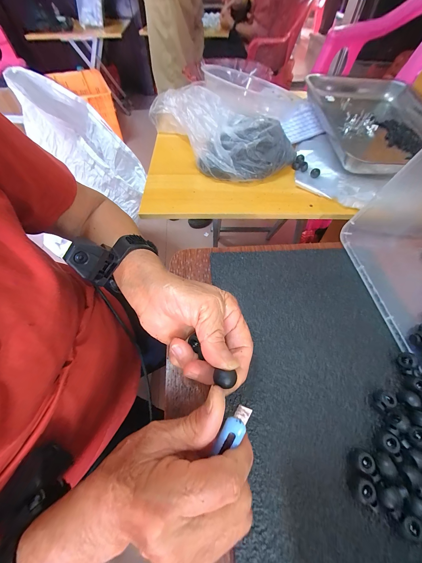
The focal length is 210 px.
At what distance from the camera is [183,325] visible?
0.646 feet

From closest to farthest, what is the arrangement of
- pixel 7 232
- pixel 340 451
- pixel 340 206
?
pixel 7 232, pixel 340 451, pixel 340 206

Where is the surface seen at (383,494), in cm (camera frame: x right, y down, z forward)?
(13.9, 17.2, 17.3)

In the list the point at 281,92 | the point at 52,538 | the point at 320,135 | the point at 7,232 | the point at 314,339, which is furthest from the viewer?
the point at 281,92

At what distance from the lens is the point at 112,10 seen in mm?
1578

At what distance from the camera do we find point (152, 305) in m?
0.187

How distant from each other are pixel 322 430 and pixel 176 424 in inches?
5.99

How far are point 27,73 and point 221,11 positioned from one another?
1.633 m

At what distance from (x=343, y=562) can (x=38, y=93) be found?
1006 millimetres

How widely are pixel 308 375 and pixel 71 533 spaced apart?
0.228 m

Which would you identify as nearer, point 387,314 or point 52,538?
point 52,538

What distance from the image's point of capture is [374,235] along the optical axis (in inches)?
13.05

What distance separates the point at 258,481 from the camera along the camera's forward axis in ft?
0.603

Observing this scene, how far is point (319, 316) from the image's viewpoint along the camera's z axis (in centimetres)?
27.4

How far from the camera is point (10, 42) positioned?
1.517 m

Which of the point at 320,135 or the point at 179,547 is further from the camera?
the point at 320,135

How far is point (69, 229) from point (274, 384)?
1.004 ft

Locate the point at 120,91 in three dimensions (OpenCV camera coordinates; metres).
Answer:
(-0.759, -1.588, 1.796)

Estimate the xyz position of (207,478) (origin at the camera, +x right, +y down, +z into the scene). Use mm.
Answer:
(-2, 112, 122)

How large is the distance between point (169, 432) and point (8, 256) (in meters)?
0.192

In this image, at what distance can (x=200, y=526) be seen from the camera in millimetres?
119

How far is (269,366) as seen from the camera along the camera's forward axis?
23.5cm

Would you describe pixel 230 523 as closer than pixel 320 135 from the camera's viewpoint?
Yes
